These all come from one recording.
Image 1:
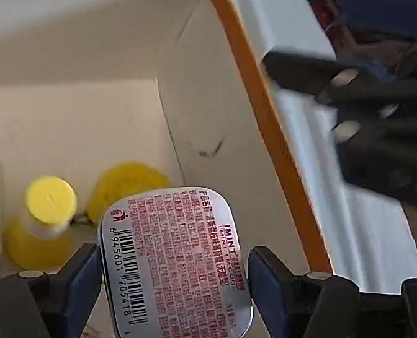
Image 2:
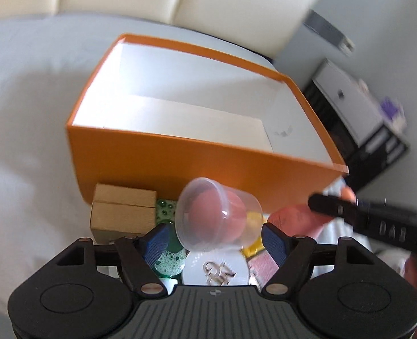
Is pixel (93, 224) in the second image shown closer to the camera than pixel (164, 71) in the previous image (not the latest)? yes
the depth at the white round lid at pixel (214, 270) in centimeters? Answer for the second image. 19.1 centimeters
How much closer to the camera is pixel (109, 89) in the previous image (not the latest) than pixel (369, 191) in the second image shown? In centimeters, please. 59.1 centimeters
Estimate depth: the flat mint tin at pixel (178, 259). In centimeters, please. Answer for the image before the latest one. 13.4 centimeters
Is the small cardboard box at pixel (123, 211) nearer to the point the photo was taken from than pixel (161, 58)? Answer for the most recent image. yes
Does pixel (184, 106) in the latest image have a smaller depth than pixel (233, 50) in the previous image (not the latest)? no
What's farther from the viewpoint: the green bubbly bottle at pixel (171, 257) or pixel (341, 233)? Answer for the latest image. pixel (341, 233)
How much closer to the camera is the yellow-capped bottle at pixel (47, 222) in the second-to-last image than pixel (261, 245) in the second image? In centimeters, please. 4.5 centimeters
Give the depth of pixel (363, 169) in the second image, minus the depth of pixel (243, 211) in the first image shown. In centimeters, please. 54.5 centimeters
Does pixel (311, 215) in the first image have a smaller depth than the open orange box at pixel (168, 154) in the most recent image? no
